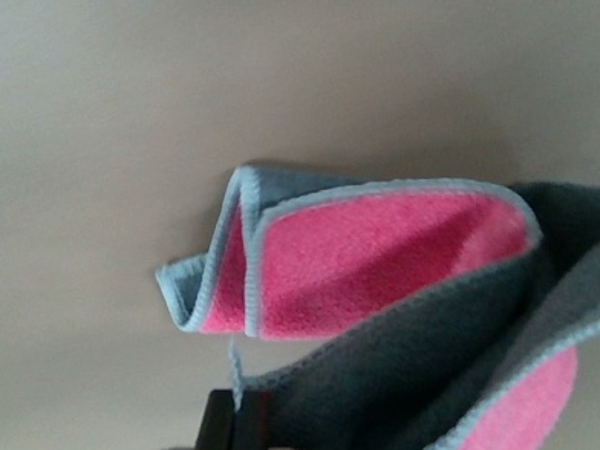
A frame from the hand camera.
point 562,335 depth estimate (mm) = 144
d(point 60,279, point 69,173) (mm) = 42
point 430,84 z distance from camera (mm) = 196
